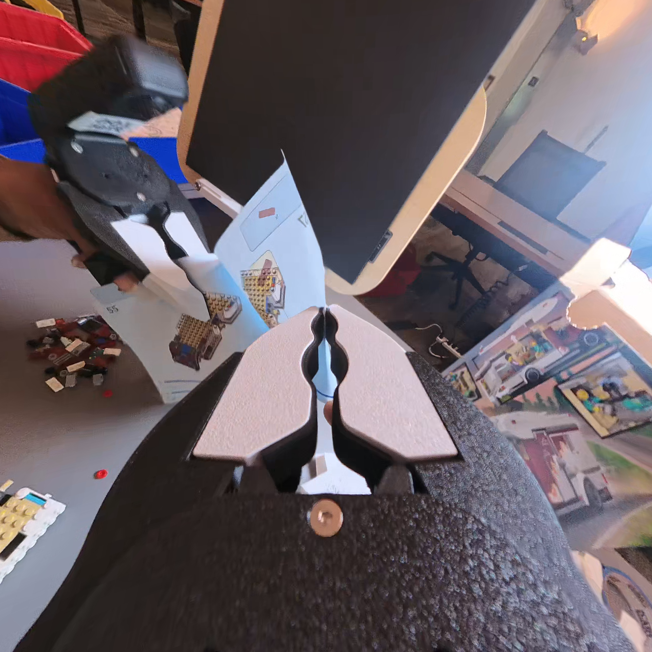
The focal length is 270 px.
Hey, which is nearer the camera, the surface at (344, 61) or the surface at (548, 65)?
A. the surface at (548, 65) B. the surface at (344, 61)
B.
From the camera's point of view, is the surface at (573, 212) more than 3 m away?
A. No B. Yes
B.
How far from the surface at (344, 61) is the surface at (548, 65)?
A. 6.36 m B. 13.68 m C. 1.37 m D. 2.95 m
A.
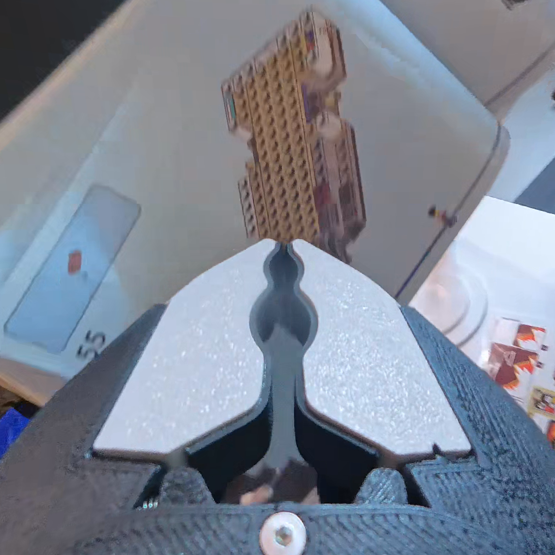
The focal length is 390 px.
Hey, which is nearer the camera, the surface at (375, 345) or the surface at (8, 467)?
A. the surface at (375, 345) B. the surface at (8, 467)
B.
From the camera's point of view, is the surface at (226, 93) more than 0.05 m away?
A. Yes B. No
A.
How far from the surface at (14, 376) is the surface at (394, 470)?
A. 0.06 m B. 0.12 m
B.
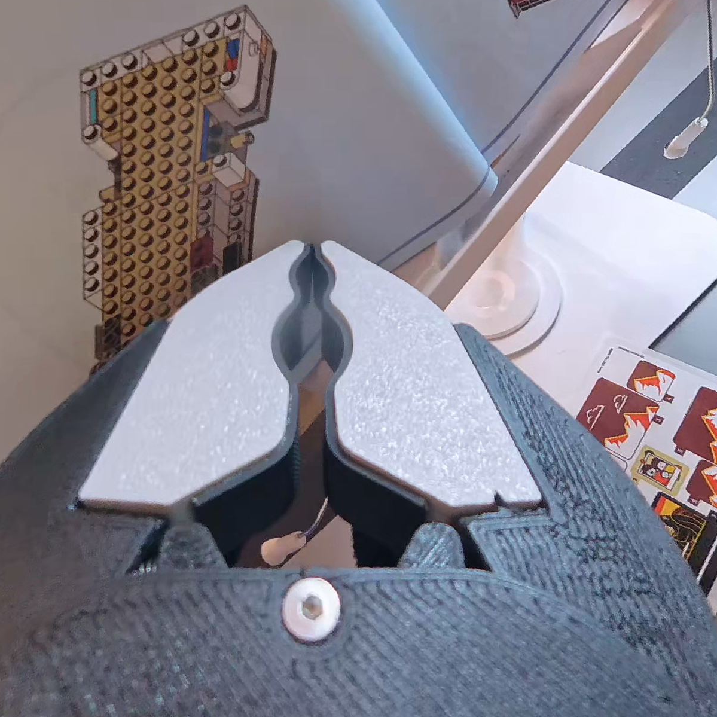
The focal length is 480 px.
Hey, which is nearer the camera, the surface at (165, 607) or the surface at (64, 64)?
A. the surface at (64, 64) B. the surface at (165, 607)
B.
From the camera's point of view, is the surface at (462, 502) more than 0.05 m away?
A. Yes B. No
A.
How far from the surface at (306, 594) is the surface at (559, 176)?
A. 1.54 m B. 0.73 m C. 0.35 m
C.
